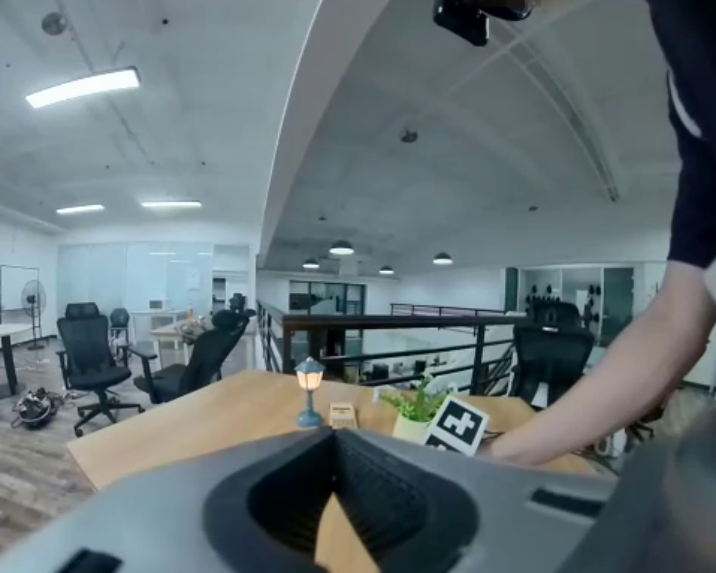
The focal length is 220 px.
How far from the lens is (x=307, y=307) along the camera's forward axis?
23.449 feet

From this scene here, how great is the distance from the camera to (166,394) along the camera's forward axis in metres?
1.089

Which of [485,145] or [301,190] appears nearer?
[485,145]

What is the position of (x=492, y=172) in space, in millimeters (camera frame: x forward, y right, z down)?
(3697, 2453, -2106)

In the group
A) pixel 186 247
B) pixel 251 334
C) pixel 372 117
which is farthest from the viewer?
pixel 186 247

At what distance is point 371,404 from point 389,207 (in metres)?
5.293

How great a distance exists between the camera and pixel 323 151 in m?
3.376

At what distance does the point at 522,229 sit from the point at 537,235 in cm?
44.2

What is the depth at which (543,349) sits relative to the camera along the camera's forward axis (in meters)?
1.181

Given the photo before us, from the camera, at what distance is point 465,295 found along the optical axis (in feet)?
21.639

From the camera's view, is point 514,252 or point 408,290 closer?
point 514,252

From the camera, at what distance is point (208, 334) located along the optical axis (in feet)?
3.725

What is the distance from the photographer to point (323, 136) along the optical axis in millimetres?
3040

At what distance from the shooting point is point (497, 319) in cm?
173.7

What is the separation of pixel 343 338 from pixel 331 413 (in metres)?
8.981

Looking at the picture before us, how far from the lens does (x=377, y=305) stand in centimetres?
758.7

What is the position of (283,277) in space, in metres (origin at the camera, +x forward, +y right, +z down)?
(6.989, -2.385, -0.317)

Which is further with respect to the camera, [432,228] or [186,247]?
[432,228]

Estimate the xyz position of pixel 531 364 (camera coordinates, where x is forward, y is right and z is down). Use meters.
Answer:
(1.245, 1.150, 0.474)

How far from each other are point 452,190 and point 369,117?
252.1cm

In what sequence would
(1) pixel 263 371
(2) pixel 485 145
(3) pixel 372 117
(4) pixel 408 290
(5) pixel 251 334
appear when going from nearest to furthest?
(1) pixel 263 371
(5) pixel 251 334
(3) pixel 372 117
(2) pixel 485 145
(4) pixel 408 290

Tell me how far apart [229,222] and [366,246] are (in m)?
4.311

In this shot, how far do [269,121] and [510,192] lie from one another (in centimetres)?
463.5
